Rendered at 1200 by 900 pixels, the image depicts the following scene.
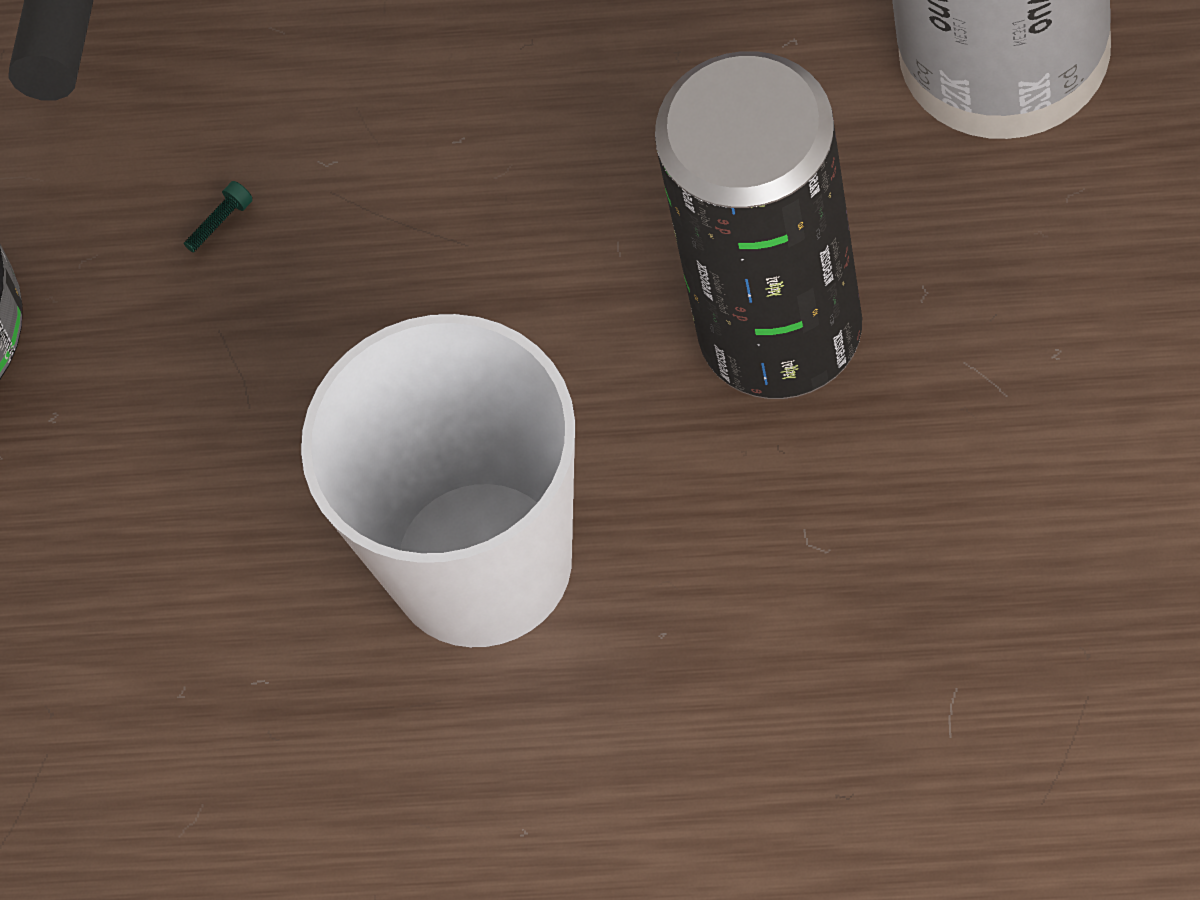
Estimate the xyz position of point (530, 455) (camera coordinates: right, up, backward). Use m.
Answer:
(-0.022, -0.002, -1.414)

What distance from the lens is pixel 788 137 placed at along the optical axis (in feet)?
4.375

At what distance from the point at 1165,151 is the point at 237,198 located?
0.304 meters

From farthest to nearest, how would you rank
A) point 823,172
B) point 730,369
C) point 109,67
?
1. point 109,67
2. point 730,369
3. point 823,172

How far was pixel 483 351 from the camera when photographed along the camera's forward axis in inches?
54.25

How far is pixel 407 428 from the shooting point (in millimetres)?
1407

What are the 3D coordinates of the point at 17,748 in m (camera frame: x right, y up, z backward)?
(-0.183, -0.094, -1.424)

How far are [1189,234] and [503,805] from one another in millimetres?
288

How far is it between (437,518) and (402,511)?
1.3 centimetres

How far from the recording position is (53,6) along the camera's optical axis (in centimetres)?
145.9

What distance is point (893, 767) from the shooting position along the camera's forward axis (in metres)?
1.386

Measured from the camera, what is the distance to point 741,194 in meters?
1.328

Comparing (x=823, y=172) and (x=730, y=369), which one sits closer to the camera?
(x=823, y=172)

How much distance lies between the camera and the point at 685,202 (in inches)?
52.86

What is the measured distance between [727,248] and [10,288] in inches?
10.19

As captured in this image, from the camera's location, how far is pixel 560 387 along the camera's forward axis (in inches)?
53.34
